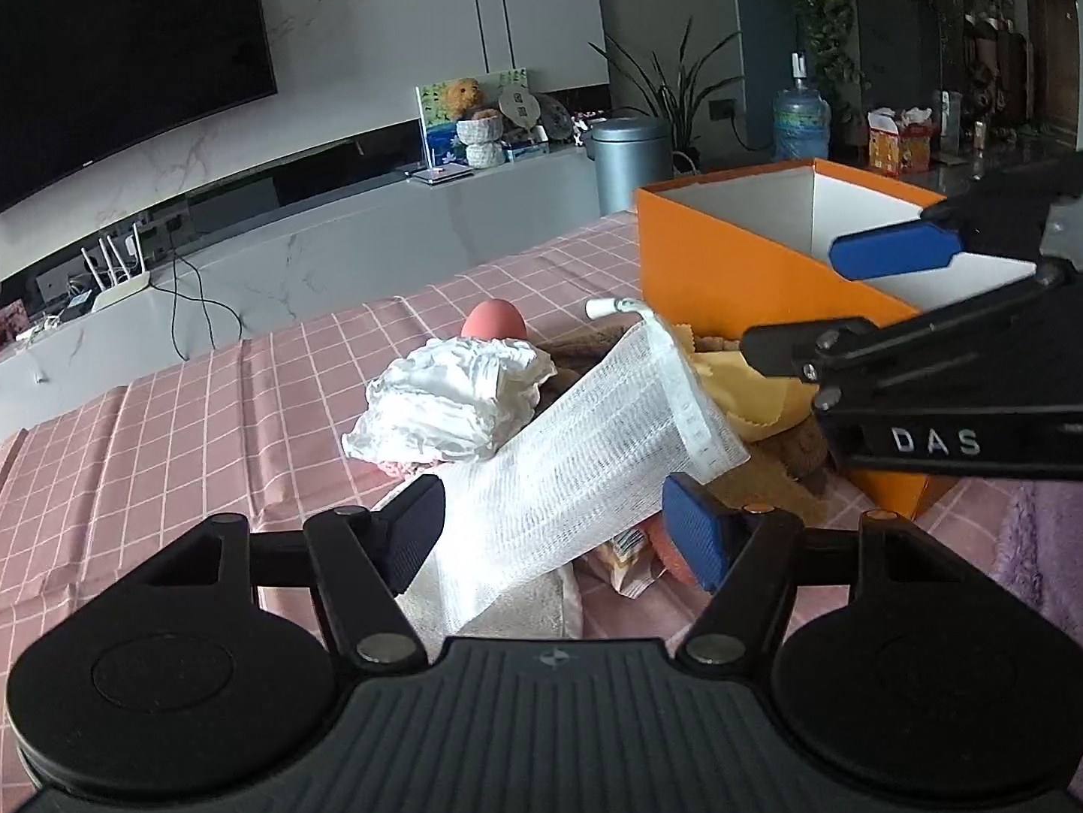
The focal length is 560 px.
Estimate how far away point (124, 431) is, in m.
0.433
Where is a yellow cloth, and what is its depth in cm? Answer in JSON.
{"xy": [746, 391], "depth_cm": 27.3}
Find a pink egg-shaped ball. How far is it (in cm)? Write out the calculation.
Position in the image: (495, 320)
Edges: (466, 318), (524, 319)
Span in the image = √((524 − 466)² + (319 − 318)²) = 58 px
True span ≈ 4.5 cm
Depth = focal length × true span / span in the image = 560 × 4.5 / 58 = 43.4 cm
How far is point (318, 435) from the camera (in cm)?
39.3
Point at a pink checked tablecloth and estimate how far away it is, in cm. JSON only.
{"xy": [176, 421], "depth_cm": 43.9}
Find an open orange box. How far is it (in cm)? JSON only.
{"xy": [716, 256], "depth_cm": 35.2}
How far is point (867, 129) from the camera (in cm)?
226.0
